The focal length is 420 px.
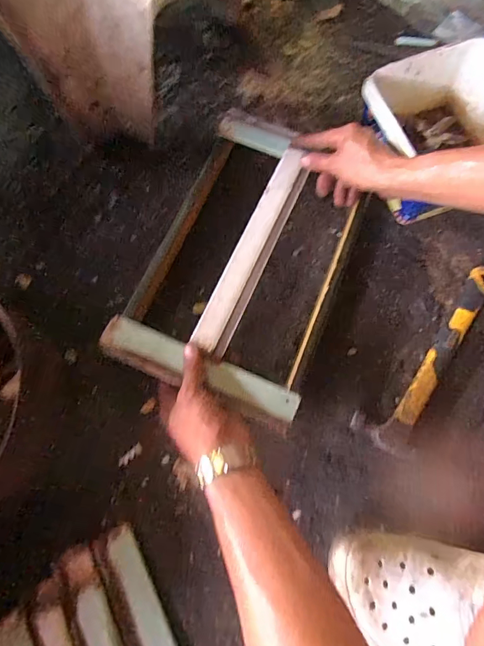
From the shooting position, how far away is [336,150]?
0.50 metres

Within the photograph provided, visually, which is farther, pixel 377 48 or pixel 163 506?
pixel 377 48

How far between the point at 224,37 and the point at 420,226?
0.47 metres

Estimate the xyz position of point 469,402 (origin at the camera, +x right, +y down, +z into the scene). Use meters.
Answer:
(0.292, 0.093, 0.551)

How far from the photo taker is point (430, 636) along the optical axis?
0.44 m

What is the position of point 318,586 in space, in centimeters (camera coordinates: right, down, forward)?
(5.9, 19.4, 34.7)

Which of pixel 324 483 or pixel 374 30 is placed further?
pixel 374 30

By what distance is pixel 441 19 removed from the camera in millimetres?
663

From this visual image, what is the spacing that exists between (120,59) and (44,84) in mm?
100

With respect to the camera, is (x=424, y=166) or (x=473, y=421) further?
(x=473, y=421)

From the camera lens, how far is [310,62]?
0.66 m

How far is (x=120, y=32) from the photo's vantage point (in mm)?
454

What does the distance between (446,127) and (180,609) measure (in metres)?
0.71

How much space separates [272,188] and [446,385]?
13.47 inches

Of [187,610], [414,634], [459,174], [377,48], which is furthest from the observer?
[377,48]

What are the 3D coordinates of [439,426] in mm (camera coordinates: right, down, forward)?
(251, 122, 548)

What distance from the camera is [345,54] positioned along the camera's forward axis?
0.66m

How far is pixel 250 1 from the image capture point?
674mm

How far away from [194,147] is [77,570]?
20.74 inches

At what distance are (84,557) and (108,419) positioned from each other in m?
0.14

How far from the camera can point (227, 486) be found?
0.39m

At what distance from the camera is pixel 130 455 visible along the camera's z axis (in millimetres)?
523

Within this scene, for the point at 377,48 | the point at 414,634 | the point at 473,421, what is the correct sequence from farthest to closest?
1. the point at 377,48
2. the point at 473,421
3. the point at 414,634
